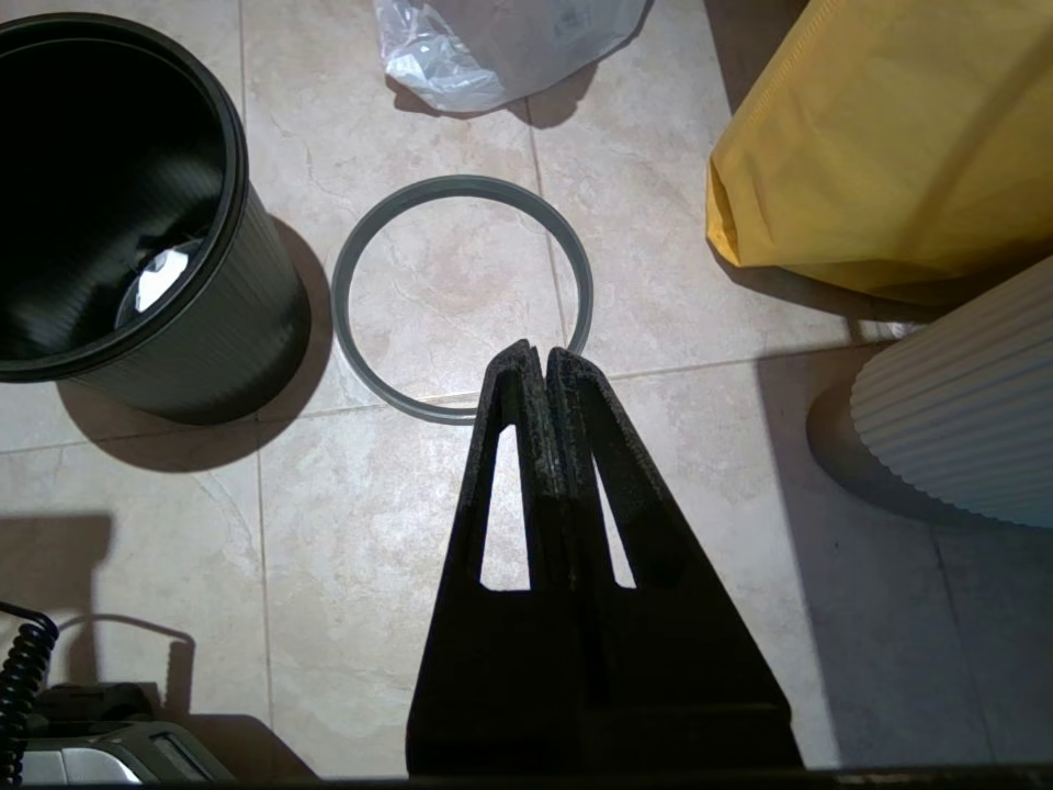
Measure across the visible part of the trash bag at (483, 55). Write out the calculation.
True size ≈ 23.3 cm
Endpoints: (381, 55), (603, 55)
Size in the image = 603 − 381 = 222 px
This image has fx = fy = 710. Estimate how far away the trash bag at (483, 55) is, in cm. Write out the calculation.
Distance = focal length × true size ÷ size in the image = 710 × 23.3 ÷ 222 = 74.5 cm
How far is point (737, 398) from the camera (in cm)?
67.5
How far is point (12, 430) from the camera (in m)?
0.675
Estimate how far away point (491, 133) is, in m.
0.737
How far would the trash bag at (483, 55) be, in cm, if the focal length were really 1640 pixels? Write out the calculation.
Distance = focal length × true size ÷ size in the image = 1640 × 23.3 ÷ 222 = 172.1 cm
